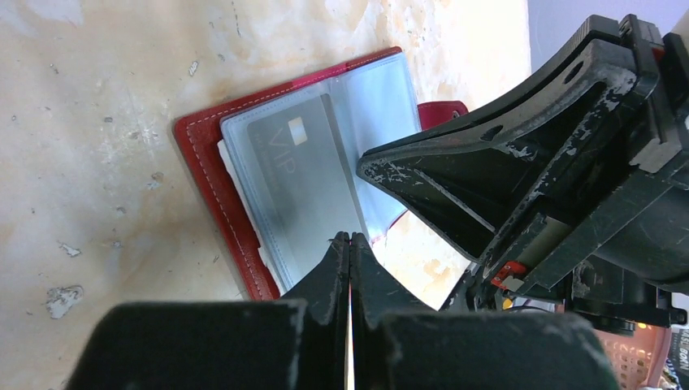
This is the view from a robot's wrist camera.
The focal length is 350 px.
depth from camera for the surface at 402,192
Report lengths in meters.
Its depth is about 0.185 meters.

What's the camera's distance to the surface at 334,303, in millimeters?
77 millimeters or so.

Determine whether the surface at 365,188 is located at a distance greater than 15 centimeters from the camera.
Yes.

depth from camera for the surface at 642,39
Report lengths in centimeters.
The surface at 642,39 sits about 11.3 centimeters away.

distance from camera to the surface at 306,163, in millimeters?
It's about 169 millimeters away.

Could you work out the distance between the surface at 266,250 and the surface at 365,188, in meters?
About 0.074 meters, straight-line.

